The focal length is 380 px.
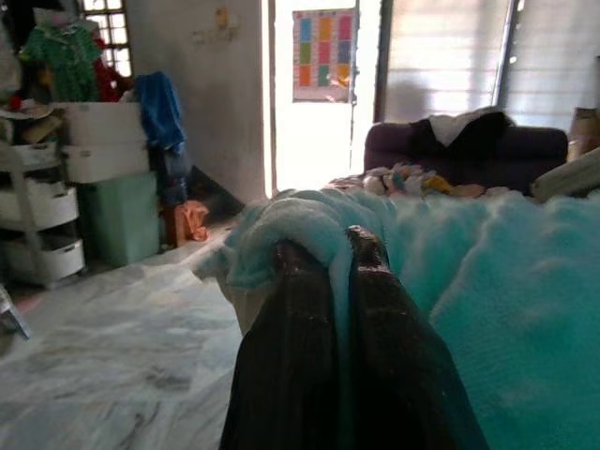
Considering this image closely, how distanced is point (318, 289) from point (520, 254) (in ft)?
0.23

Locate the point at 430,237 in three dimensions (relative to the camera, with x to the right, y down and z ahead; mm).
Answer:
(41, 4, 120)

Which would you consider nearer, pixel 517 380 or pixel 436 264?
pixel 517 380

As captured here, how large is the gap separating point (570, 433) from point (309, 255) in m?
0.06

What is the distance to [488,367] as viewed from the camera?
0.08 metres

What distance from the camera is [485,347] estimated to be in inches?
3.39

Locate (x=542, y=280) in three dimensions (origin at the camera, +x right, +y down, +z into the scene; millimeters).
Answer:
(64, 15, 100)

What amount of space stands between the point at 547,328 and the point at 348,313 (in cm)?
5.0

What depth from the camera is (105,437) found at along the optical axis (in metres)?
1.12

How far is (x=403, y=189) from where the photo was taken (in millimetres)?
1860

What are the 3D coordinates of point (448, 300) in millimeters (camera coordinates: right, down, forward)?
(38, 20, 99)

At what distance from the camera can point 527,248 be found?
4.47 inches

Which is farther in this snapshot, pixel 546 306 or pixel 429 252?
pixel 429 252

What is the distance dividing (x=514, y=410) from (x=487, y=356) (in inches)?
0.47

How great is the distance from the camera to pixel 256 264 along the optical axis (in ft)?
0.34

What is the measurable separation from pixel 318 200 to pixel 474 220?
59 millimetres

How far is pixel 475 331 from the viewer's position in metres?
0.09

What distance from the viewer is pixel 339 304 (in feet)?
0.25

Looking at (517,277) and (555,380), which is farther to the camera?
(517,277)

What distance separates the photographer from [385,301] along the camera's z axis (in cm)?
6.8
